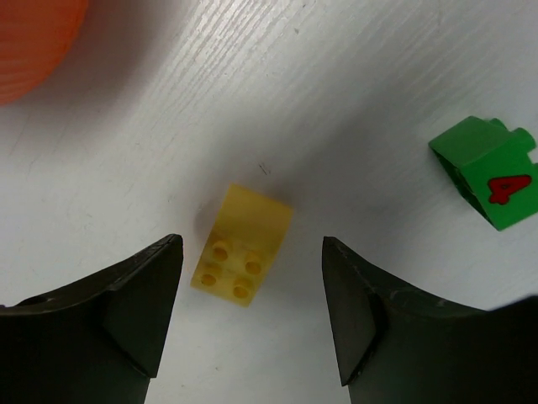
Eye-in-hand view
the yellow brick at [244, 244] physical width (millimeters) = 32
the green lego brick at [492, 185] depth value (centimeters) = 11.2
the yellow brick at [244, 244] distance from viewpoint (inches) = 5.9
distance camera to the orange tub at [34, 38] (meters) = 0.094
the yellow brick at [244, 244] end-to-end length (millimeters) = 55
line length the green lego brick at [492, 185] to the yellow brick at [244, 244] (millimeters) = 98
